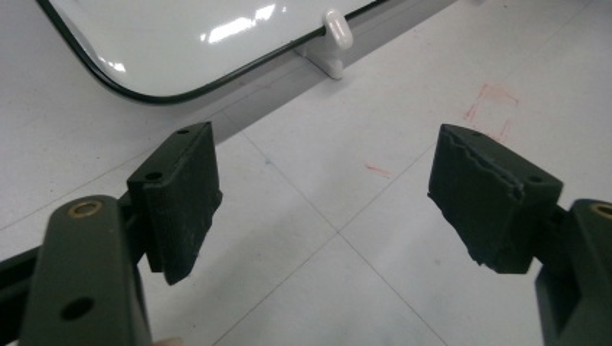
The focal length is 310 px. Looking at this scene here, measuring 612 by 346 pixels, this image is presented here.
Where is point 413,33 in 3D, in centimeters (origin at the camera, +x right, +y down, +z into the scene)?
(8.0, -10.2, 22.8)

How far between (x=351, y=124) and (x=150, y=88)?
102mm

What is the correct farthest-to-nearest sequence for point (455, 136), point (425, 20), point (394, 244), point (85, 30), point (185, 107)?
point (425, 20) → point (185, 107) → point (394, 244) → point (85, 30) → point (455, 136)

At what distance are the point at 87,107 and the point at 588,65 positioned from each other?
341 mm

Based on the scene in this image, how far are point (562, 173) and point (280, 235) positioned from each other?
16.5 cm

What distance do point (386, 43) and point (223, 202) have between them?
16.0 centimetres

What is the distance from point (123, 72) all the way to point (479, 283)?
17.4cm

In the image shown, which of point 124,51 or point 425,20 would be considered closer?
point 124,51

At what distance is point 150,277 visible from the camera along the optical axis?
124 mm

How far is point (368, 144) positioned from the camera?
0.559 ft

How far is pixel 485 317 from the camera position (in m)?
0.13

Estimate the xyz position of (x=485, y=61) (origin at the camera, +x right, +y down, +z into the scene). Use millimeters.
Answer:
(130, -80, 222)

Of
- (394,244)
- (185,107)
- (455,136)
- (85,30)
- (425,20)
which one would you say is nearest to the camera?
(455,136)

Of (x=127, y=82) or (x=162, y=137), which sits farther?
(x=162, y=137)

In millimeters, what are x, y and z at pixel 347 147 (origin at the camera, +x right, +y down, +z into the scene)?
(23, -13, 168)

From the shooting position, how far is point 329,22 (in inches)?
6.53

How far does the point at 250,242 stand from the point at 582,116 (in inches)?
9.06

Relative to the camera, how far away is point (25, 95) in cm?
16.5

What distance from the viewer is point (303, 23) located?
163 millimetres

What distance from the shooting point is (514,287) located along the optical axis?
0.14 m

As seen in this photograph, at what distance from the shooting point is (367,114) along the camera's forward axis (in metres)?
0.18

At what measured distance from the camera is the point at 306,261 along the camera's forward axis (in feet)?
0.44

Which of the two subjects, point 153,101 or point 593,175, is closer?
point 153,101
